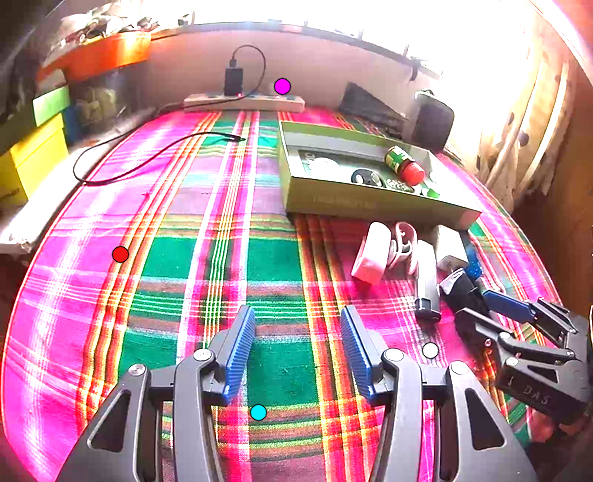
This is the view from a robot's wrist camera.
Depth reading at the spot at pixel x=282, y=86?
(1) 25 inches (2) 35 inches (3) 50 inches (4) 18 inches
4
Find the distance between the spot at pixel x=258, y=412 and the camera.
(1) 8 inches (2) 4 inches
2
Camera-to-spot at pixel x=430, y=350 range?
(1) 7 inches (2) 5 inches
2
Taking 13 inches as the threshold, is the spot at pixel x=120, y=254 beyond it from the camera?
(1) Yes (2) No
2
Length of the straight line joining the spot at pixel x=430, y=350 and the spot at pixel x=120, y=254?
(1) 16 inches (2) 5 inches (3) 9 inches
3
